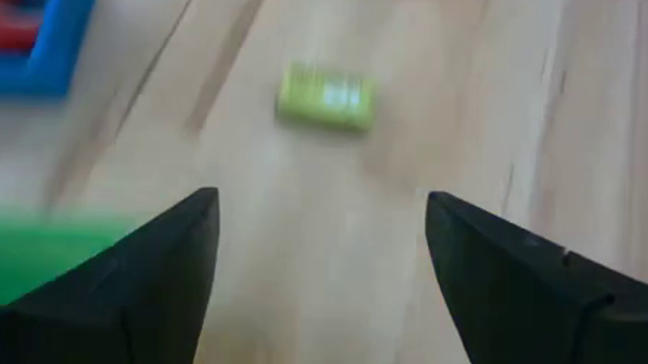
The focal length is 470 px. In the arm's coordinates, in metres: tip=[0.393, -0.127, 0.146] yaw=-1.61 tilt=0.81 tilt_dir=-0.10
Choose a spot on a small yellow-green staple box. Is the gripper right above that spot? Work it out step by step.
Small yellow-green staple box: at (325, 98)
Going straight down, the gripper lands at: (287, 287)
Gap right in the image ≈ 0.019 m
Gap up in the image ≈ 0.093 m
Image right, in the arm's axes = (cos(yaw), sin(yaw)) = (cos(-1.61), sin(-1.61)) = (-0.039, -0.999)
Image up, in the arm's axes = (-sin(yaw), cos(yaw)) = (0.999, -0.039)
Move = gap right × image right + gap up × image up = 0.019 × (-0.039, -0.999) + 0.093 × (0.999, -0.039) = (0.092, -0.023) m
Target = tip + move = (0.393, -0.127) + (0.092, -0.023) = (0.485, -0.150) m
Distance to move = √(0.092² + (-0.023)²) = 0.095 m
Lined up (within 0.02 m)? 0.095 ≥ 0.02, so no
